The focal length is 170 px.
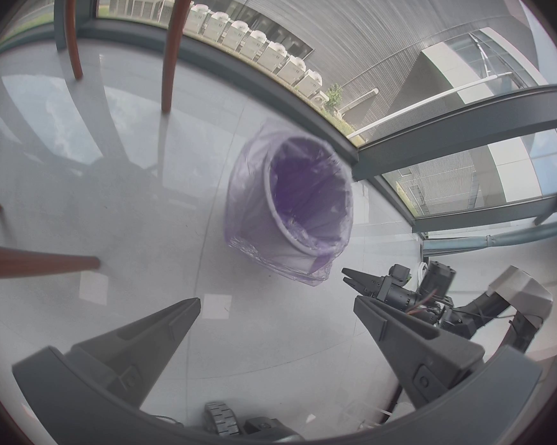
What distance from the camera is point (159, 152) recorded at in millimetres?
330

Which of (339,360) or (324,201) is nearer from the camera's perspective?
(324,201)

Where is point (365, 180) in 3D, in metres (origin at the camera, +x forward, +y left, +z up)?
(0.966, -0.554, 0.265)

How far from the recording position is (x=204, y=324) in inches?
13.81

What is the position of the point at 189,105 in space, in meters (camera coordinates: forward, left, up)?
(0.379, 0.257, 0.339)

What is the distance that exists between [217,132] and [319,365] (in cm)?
96.5

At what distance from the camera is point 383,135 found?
69.3cm

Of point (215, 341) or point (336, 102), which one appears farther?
point (336, 102)

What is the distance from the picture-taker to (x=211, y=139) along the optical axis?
16.34 inches

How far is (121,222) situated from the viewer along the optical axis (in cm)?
27.2

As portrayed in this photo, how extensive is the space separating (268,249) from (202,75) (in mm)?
602

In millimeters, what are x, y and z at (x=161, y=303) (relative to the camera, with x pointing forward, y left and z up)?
(302, 259, -183)

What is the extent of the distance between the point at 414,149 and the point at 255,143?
0.75 m

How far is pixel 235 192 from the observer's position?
228 millimetres

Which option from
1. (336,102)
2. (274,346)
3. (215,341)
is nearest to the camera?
(215,341)

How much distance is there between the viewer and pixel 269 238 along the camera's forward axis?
0.24m

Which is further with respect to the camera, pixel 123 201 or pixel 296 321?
pixel 296 321

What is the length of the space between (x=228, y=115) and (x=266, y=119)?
148mm

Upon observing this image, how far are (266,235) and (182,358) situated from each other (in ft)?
1.28

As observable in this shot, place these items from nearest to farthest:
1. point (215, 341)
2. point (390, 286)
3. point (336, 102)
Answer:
point (390, 286) < point (215, 341) < point (336, 102)

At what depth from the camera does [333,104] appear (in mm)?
591

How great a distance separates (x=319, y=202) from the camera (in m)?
0.37

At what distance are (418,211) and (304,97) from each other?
1.68 meters
